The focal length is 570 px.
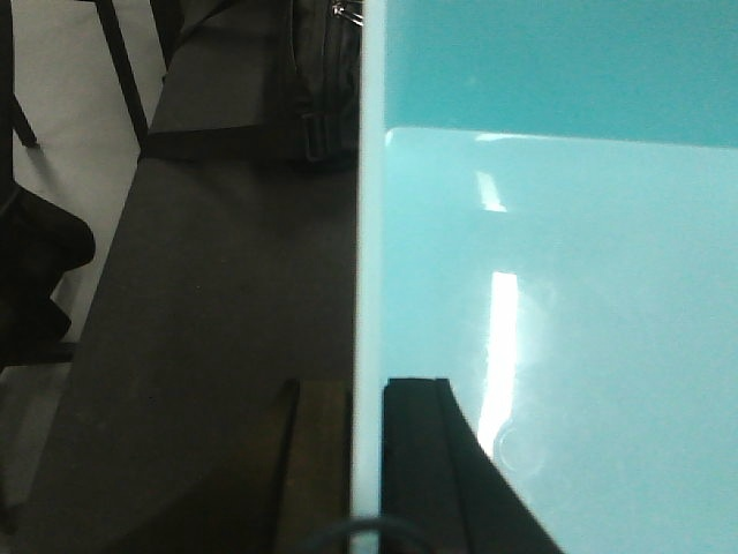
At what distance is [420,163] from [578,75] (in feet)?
0.197

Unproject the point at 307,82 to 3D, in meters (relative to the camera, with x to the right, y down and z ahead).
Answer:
(-0.043, -0.155, 0.527)

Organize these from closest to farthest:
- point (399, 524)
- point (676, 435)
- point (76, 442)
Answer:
point (399, 524) → point (676, 435) → point (76, 442)

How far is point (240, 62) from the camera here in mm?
811

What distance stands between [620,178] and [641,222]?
18mm

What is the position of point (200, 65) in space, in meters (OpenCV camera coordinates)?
(-0.214, -0.259, 0.801)

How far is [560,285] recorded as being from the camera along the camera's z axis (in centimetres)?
19.7

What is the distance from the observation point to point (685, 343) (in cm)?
19.3

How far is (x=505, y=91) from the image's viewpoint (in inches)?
7.94

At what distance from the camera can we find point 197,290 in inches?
22.52

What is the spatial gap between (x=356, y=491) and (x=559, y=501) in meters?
0.113

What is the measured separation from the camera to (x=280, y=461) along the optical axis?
8.0 cm

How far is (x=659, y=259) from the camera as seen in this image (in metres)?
0.205

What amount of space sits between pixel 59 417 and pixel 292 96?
339 mm

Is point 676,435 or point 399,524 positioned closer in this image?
point 399,524

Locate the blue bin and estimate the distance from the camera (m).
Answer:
(578, 289), 0.198 m

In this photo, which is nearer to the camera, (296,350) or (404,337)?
(404,337)

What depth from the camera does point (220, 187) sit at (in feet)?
2.163
